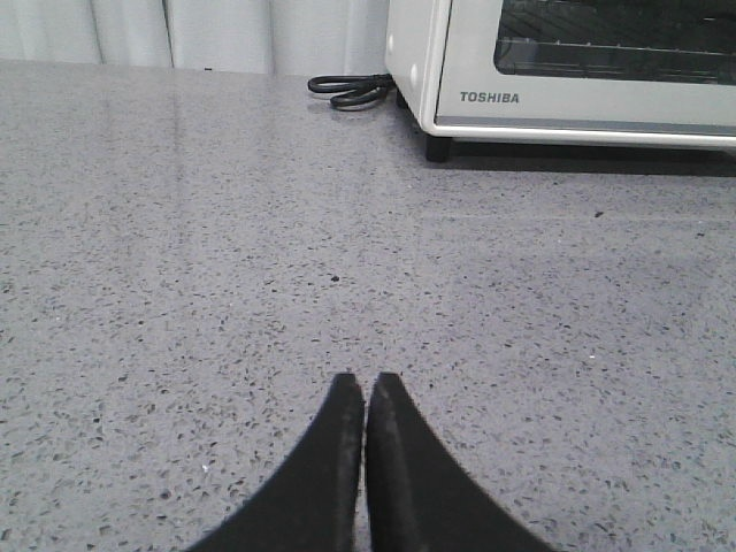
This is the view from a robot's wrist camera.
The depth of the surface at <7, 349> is 21.4 centimetres.
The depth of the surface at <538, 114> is 38.1 centimetres.
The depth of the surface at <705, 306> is 27.1 centimetres.
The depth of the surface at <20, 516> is 15.6 centimetres.
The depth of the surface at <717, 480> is 18.3 centimetres.
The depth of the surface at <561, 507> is 17.0 centimetres.
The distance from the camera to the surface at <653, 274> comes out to 29.3 centimetres.
